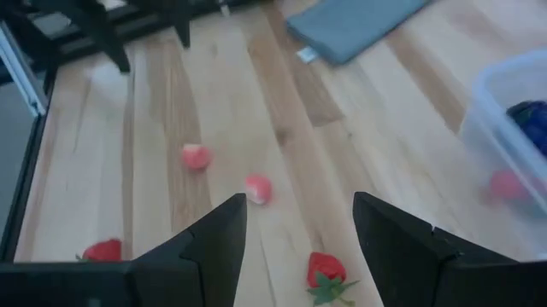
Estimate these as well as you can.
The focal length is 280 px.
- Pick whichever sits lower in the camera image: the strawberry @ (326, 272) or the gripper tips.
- The strawberry @ (326, 272).
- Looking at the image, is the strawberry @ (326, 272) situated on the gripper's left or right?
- Right.
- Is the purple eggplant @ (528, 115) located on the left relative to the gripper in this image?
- No.
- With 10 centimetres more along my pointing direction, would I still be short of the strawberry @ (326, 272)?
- No.
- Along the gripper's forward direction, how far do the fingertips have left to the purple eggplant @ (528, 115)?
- About 5.3 inches.
